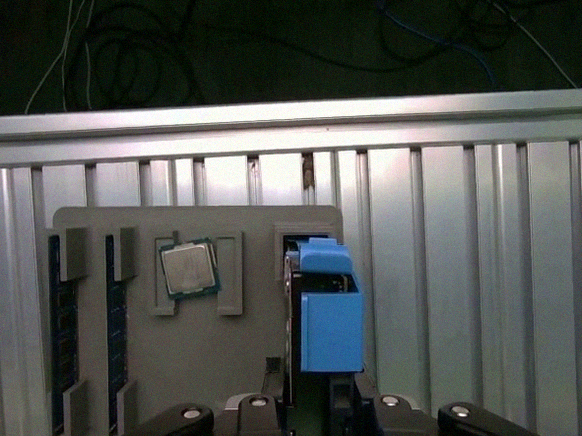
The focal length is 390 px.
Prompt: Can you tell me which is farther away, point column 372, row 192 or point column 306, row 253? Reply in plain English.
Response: Probably point column 372, row 192.

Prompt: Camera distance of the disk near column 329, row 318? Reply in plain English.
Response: Roughly 12.2 cm.

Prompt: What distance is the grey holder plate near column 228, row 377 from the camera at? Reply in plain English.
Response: The camera is 28.0 cm from the grey holder plate near column 228, row 377.

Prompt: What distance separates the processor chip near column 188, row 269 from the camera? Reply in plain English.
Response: 26.8 cm, roughly.

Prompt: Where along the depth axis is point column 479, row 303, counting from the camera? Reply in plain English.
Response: 29.0 cm, roughly.

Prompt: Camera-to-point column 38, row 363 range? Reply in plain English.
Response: 29.0 cm.

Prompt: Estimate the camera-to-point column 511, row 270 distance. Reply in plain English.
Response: Roughly 29.0 cm.

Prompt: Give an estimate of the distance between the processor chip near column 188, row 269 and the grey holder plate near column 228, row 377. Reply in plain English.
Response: About 8.5 cm, straight-line.

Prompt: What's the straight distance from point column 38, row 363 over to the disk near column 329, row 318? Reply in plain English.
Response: Approximately 27.3 cm.

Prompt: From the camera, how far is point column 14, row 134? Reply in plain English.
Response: About 28.9 cm.

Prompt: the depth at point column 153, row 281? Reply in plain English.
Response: Maybe 27.3 cm.

